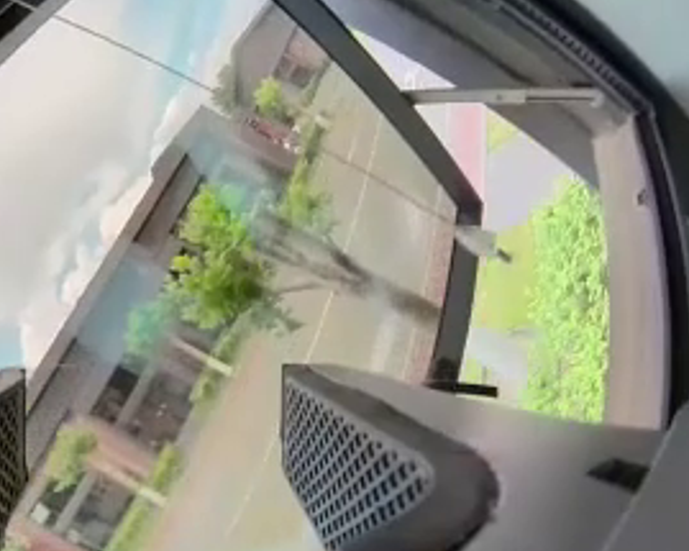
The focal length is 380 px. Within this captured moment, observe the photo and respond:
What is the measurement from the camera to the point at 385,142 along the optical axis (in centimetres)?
66.3

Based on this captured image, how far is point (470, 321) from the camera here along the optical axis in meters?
0.775

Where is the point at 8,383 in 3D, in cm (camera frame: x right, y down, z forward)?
(-8.1, 3.4, 7.5)

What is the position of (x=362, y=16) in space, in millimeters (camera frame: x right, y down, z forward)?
(59, -399, 561)

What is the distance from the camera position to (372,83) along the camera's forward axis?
0.610 m

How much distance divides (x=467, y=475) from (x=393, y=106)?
66.1cm

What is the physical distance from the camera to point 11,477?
3.15 inches

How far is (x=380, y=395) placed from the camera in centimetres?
9.2

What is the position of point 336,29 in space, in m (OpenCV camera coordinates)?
(0.014, -0.361, 0.531)

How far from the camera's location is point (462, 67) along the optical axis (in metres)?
0.619

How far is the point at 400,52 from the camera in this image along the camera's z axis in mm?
622

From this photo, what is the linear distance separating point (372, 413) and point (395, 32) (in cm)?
65.1

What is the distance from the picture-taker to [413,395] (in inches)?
3.71

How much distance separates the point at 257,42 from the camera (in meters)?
0.447
